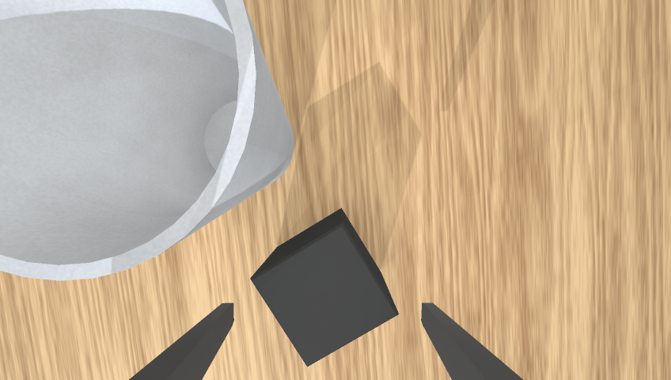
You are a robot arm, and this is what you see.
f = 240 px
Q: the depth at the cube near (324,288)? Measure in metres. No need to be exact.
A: 0.10
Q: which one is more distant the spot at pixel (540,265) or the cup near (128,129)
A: spot at pixel (540,265)
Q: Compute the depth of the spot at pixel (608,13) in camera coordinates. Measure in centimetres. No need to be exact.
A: 13
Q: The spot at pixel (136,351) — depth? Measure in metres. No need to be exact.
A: 0.15
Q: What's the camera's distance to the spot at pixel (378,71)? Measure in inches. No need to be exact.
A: 5
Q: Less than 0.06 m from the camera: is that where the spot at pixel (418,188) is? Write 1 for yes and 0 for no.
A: 0
